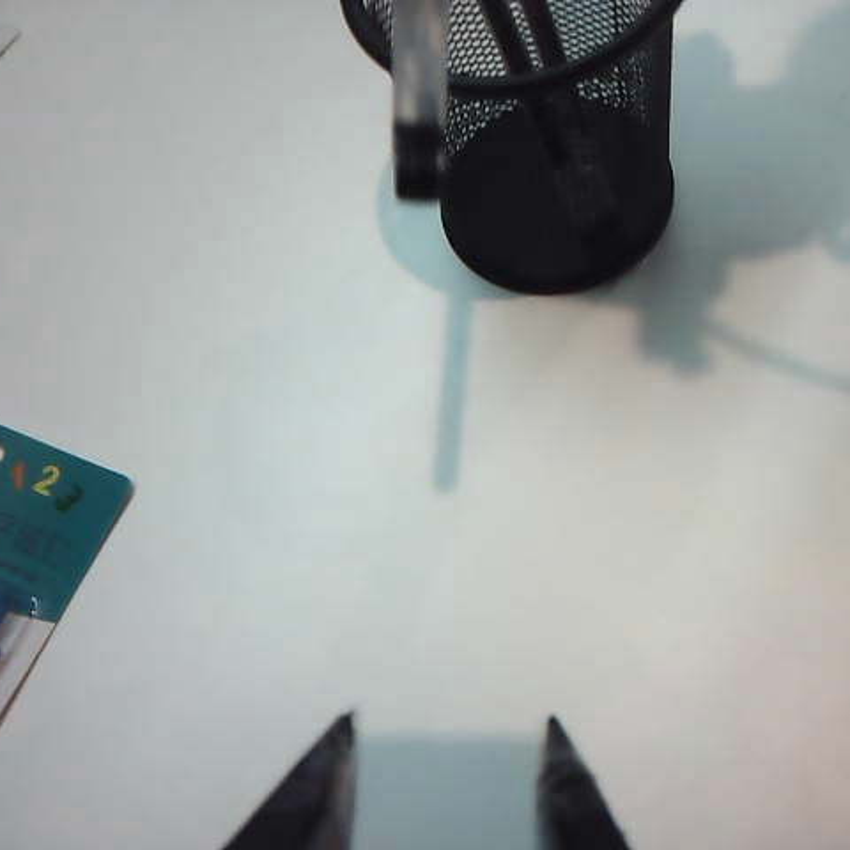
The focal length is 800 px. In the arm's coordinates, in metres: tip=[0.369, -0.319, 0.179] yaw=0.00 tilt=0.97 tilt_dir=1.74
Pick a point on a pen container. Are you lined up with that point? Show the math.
Pen container: pixel (564, 75)
Spot straight below the gripper: (606, 787)
Error right in the image ≈ 0.007 m (measured parallel to the ground, though from here the point appears left of the landing spot)
Error up in the image ≈ 0.147 m
Image right, in the arm's axes = (cos(yaw), sin(yaw)) = (cos(0.00), sin(0.00)) = (1.000, 0.000)
Image up, in the arm's axes = (-sin(yaw), cos(yaw)) = (0.000, 1.000)
Move = error right × image right + error up × image up = 0.007 × (1.000, 0.000) + 0.147 × (0.000, 1.000) = (0.007, 0.147) m
New position = tip + move = (0.369, -0.319) + (0.007, 0.147) = (0.376, -0.172) m
Length of the move = √(0.007² + 0.147²) = 0.147 m
Lined up (within 0.02 m)? 0.147 ≥ 0.02, so no
